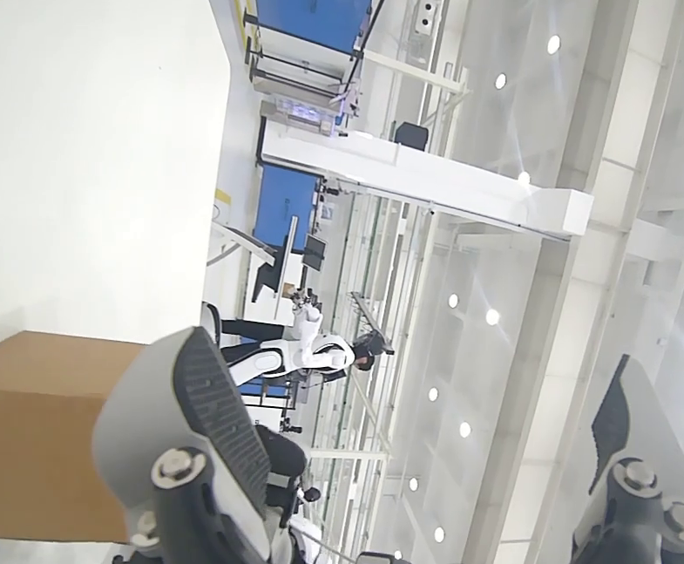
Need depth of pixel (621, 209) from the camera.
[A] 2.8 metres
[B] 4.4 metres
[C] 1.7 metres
[B] 4.4 metres
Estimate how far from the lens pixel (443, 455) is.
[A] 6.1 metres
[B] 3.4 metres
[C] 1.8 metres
[A] 6.1 metres
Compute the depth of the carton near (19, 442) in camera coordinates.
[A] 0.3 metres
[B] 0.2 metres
[B] 0.2 metres
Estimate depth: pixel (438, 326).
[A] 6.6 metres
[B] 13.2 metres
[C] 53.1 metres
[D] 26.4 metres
[A] 6.6 metres
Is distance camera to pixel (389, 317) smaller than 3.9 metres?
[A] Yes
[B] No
[B] No
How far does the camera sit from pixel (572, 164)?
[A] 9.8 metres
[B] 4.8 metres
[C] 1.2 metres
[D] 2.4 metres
[B] 4.8 metres
